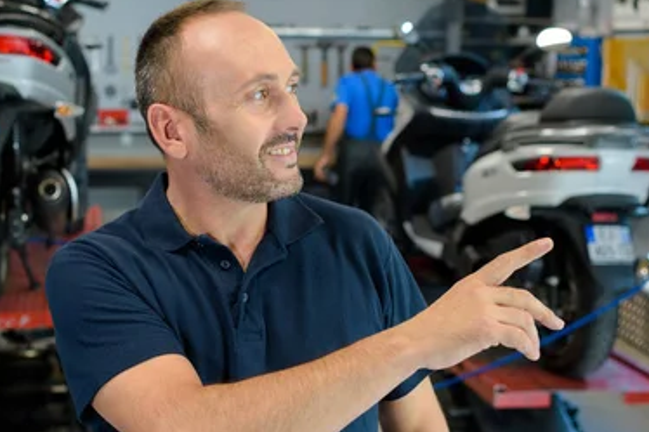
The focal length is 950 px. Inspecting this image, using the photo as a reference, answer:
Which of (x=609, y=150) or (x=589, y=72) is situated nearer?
(x=609, y=150)

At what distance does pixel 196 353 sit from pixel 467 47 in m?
7.13

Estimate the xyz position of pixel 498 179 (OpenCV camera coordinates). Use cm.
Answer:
(64, -13, 358)

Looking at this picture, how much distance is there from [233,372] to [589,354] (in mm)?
2451

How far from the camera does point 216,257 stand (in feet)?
4.41

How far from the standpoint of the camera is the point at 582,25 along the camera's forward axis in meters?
6.80

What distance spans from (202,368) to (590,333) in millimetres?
2440

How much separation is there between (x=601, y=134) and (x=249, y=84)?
7.57 feet

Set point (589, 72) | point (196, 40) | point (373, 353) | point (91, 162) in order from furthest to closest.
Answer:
point (91, 162) → point (589, 72) → point (196, 40) → point (373, 353)

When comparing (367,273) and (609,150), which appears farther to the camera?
(609,150)

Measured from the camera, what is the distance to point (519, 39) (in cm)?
778

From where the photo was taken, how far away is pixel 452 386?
4195 mm

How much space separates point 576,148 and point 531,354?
2364 millimetres

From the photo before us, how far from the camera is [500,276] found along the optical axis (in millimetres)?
1145

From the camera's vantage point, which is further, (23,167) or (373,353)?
(23,167)

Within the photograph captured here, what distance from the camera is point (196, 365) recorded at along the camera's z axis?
49.9 inches

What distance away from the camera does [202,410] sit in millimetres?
1090

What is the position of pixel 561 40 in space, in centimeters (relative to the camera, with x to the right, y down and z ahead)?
(91, -67, 372)

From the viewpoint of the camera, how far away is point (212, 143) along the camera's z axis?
1339mm

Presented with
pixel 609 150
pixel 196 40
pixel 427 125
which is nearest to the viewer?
pixel 196 40

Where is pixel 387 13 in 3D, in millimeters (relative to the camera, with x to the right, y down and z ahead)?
(552, -1779, 8421)

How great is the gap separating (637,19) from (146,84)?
16.5 ft

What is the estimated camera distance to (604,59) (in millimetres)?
6209
